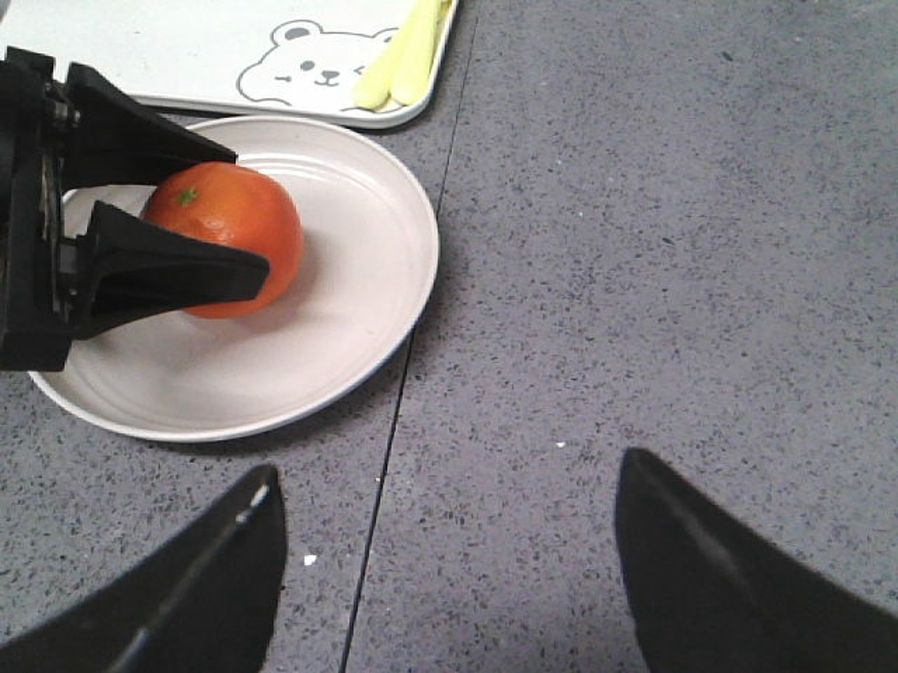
Ignoring sideways offset, the orange seen at (216, 202) is ahead of the fingertips along the gripper's pointing direction by 18.7 centimetres.
When the plate seen at (170, 377) and the bear drawing seen at (310, 70) are compared by distance to the fingertips, the closer is the plate.
Seen from the wrist camera, the orange seen at (216, 202) sits off the gripper axis vertically, at 1.6 centimetres up.
Taken left-right from the claw, the orange seen at (216, 202) is located 9.8 centimetres to the left.
